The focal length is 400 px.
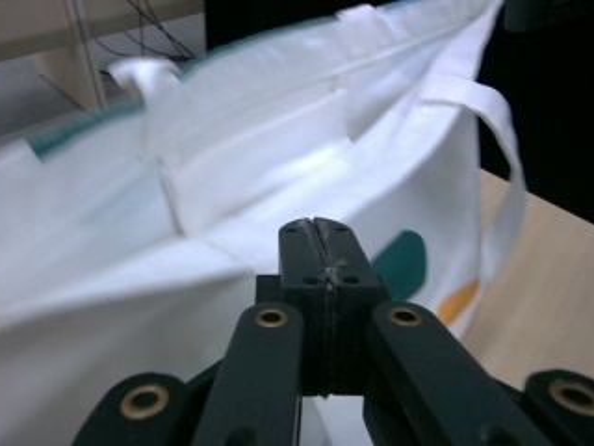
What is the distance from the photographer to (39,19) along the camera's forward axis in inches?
55.82

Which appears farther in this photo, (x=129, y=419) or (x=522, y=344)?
(x=522, y=344)

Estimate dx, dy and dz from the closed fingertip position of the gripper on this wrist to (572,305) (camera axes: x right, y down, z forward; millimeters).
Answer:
(288, 80, 324)

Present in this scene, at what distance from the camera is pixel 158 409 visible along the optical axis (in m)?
0.054

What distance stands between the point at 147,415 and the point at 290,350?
0.022 meters

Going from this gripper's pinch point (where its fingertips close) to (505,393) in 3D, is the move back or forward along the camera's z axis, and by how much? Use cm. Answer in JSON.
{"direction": "back", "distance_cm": 6.0}

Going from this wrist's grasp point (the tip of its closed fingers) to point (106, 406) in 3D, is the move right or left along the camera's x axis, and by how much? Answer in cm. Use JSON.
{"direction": "left", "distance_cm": 3.1}

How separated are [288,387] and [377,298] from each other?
0.030m

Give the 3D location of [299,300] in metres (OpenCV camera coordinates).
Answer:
(0.000, 0.015, 0.077)

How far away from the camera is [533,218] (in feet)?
1.745

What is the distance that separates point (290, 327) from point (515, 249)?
1.619ft

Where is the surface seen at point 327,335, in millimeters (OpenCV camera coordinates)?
(6, 21, 77)

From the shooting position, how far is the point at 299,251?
0.292 feet

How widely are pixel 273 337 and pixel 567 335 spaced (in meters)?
0.451

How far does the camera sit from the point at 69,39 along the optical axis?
1524 mm

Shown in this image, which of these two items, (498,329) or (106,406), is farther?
(498,329)

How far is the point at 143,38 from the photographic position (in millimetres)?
1961

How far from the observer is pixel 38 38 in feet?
4.735

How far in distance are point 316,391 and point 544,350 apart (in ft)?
1.330

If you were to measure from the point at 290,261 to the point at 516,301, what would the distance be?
426mm

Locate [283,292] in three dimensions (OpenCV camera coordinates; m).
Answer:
(-0.003, 0.013, 0.077)

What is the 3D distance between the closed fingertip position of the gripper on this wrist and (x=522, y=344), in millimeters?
371

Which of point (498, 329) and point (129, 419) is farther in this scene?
point (498, 329)

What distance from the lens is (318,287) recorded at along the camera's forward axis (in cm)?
7.7

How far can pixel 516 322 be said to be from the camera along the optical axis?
415mm
